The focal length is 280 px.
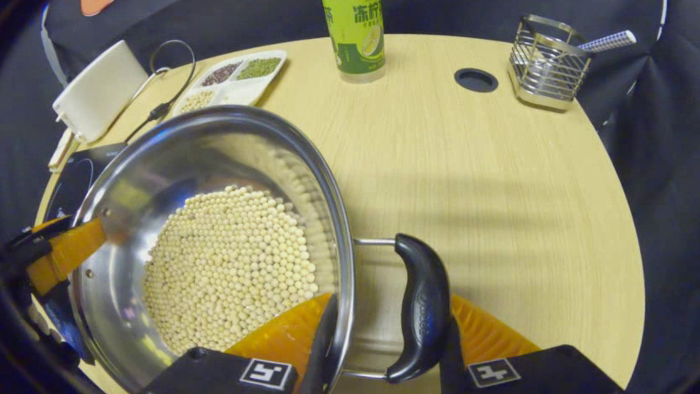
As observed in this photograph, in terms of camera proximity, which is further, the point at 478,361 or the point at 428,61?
the point at 428,61

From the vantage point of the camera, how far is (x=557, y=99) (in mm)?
231

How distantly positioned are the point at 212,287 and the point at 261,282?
0.157ft

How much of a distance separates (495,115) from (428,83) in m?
0.098

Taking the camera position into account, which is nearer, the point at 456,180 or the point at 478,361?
the point at 478,361

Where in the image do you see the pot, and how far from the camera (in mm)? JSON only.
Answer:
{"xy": [199, 151], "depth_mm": 219}

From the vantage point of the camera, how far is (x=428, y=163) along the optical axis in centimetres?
23.6

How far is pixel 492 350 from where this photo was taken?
7.4 centimetres

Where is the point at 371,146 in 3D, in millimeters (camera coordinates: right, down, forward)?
(20, -56, 256)

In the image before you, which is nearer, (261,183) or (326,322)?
(326,322)

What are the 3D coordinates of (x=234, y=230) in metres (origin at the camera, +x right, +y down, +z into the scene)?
(-0.101, 0.033, 0.218)

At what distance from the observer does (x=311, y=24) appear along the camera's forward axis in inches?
17.80

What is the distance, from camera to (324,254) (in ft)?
0.586

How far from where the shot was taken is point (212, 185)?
0.784 ft

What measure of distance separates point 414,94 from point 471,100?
0.069 metres

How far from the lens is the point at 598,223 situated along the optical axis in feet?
0.562

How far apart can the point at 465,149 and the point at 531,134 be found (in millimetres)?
87

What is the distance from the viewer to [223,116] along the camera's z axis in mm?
192
